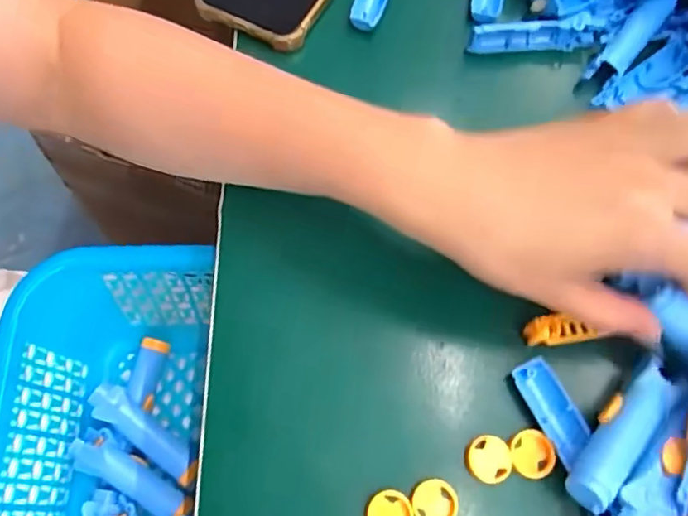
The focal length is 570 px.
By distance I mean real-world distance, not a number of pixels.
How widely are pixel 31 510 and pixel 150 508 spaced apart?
63 millimetres

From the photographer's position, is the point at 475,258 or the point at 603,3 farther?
the point at 603,3

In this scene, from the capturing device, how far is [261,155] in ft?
0.878

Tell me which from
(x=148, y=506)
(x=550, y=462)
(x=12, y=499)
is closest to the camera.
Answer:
(x=550, y=462)

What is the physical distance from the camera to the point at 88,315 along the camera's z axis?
0.365m

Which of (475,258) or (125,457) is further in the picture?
(125,457)

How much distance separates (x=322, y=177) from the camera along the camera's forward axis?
0.818 feet

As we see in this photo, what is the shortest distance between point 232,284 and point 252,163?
0.069 m

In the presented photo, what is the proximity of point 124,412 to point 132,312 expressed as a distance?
6.8 cm

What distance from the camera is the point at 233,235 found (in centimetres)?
30.4

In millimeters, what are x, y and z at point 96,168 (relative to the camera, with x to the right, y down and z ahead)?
(-283, -102, 637)

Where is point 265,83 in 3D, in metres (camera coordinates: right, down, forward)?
(-0.037, -0.081, 0.259)

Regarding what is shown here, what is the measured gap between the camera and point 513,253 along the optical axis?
0.216m

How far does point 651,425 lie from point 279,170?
0.199m

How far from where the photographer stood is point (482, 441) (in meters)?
0.257

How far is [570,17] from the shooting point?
33.6 centimetres

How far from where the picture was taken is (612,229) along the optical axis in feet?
0.688

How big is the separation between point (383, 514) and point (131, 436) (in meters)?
0.175

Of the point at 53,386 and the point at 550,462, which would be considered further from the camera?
the point at 53,386

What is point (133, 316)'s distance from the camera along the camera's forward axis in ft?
1.260

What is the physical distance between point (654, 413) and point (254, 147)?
8.44 inches

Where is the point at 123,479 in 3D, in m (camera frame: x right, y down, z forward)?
(-0.131, 0.131, 0.338)

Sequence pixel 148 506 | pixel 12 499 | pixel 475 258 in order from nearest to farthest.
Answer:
pixel 475 258 < pixel 12 499 < pixel 148 506
